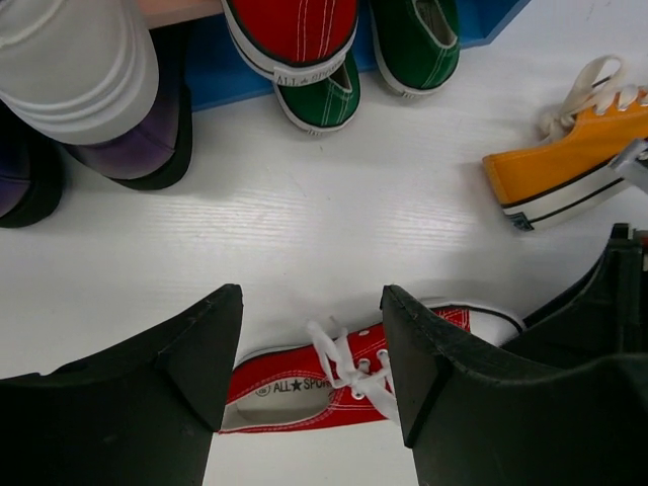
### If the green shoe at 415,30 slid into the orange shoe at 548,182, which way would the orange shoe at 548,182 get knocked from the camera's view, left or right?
right

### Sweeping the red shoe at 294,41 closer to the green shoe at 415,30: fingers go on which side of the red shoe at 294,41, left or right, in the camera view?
left

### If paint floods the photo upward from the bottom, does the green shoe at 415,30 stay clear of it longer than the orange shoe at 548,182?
yes

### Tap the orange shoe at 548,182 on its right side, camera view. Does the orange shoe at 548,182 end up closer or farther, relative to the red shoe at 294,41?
closer

